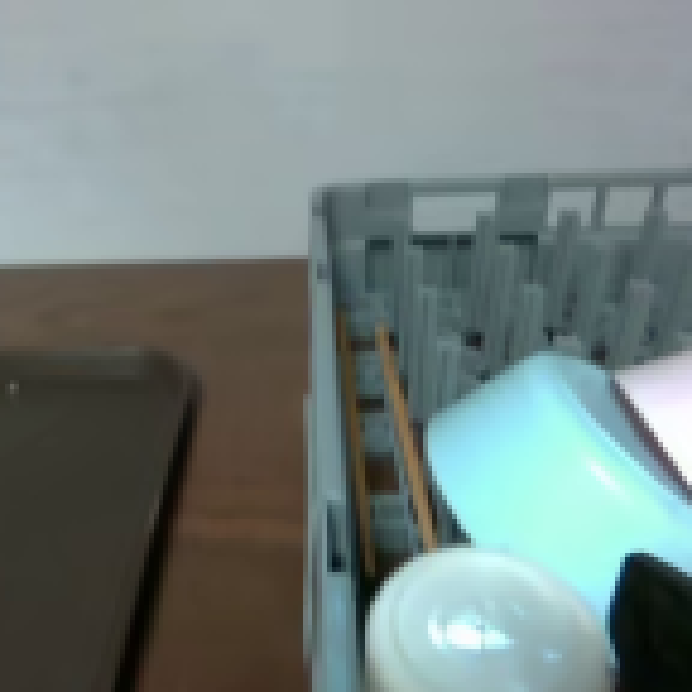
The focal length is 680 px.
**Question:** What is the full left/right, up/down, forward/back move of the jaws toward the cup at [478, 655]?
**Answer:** 51 millimeters right / 58 millimeters down / 46 millimeters forward.

